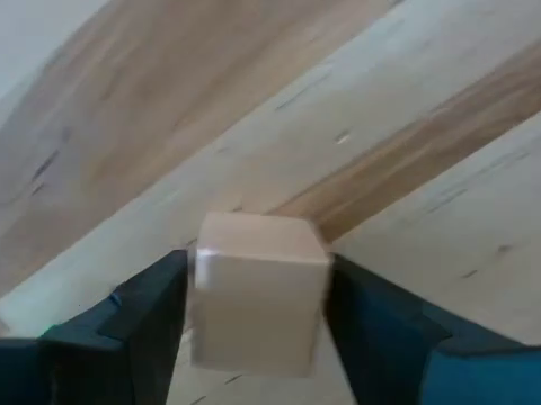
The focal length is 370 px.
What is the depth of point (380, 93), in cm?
9.9
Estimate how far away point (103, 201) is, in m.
0.112
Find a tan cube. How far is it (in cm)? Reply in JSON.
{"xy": [260, 291], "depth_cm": 8.4}
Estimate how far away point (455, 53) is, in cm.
9.6
